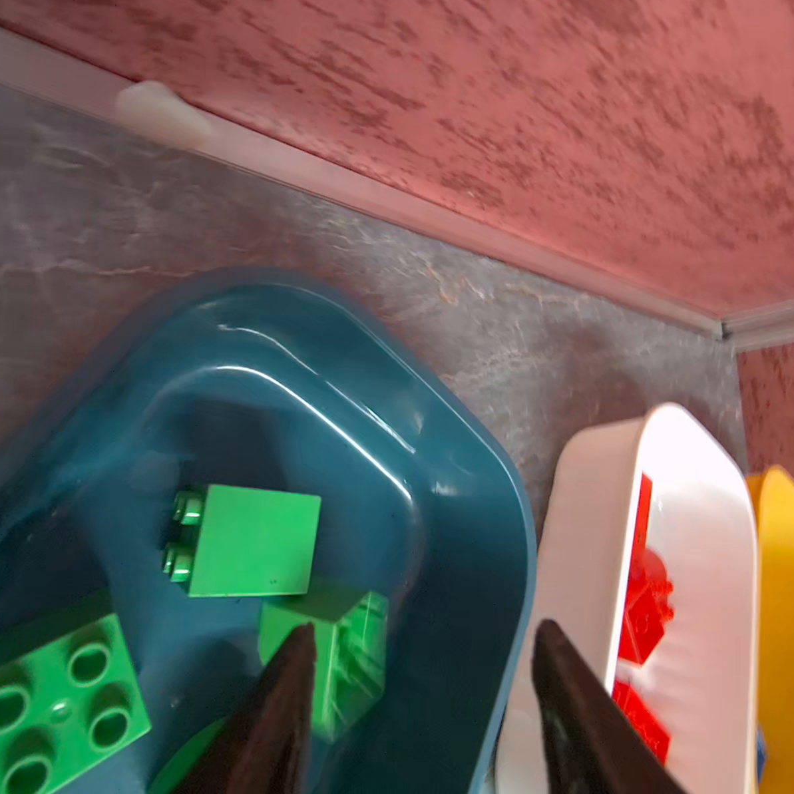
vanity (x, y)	No vanity in this image
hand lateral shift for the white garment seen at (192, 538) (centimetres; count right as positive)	Not in this picture
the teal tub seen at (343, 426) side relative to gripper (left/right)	left
